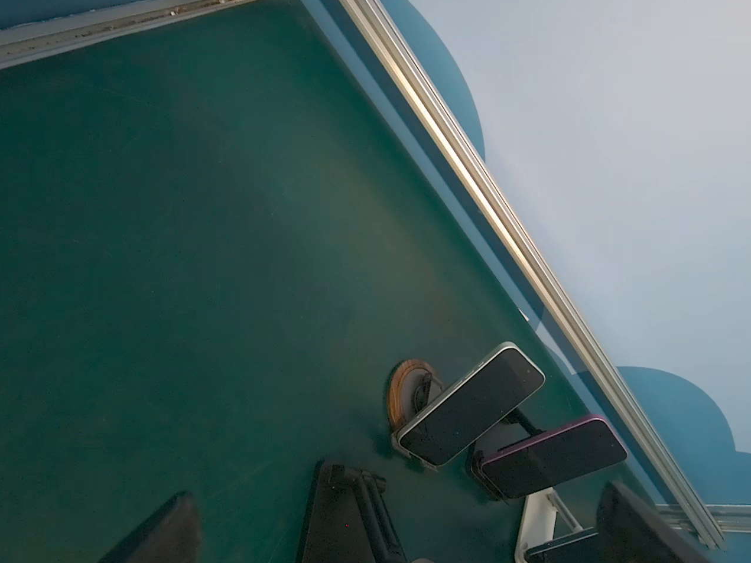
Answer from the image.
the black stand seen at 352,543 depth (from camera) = 32.6 cm
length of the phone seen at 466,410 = 14.5 cm
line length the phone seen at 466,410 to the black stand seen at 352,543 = 14.0 cm
